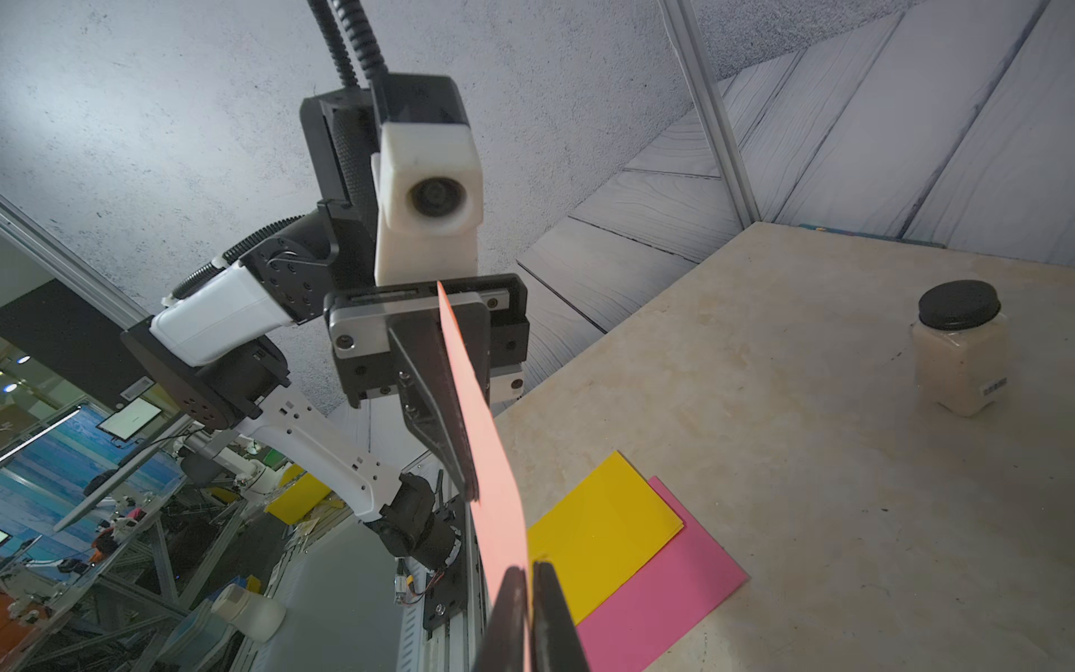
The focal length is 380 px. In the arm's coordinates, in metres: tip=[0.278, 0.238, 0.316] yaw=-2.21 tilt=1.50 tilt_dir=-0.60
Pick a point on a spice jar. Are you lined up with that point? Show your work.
Spice jar: pixel (961, 327)
Where the gripper would land if lowered straight down: (533, 572)
Gap right in the picture ≈ 0.251 m
Gap up in the picture ≈ 0.200 m
Picture right, in the arm's axes = (cos(yaw), sin(yaw)) = (cos(-2.21), sin(-2.21)) = (-0.597, -0.803)
Picture up, in the arm's axes = (-sin(yaw), cos(yaw)) = (0.803, -0.597)
Move = gap right · picture right + gap up · picture up = 0.251 · (-0.597, -0.803) + 0.200 · (0.803, -0.597) = (0.011, -0.321) m
New position = tip + move = (0.278, 0.238) + (0.011, -0.321) = (0.289, -0.083) m
Distance to move = √(0.011² + (-0.321)²) = 0.321 m
Lined up (within 0.02 m)? 0.321 ≥ 0.02, so no
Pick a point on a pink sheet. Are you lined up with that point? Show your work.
Pink sheet: pixel (692, 575)
Where the gripper would land if lowered straight down: (533, 572)
Gap right in the picture ≈ -0.012 m (measured in the arm's xy plane; from this camera angle, the point appears right of the landing spot)
Gap up in the picture ≈ 0.154 m
Picture right, in the arm's axes = (cos(yaw), sin(yaw)) = (cos(-2.21), sin(-2.21)) = (-0.597, -0.803)
Picture up, in the arm's axes = (-sin(yaw), cos(yaw)) = (0.803, -0.597)
Move = gap right · picture right + gap up · picture up = -0.012 · (-0.597, -0.803) + 0.154 · (0.803, -0.597) = (0.131, -0.082) m
New position = tip + move = (0.278, 0.238) + (0.131, -0.082) = (0.409, 0.156) m
Distance to move = √(0.131² + (-0.082)²) = 0.155 m
Lined up (within 0.02 m)? 0.155 ≥ 0.02, so no
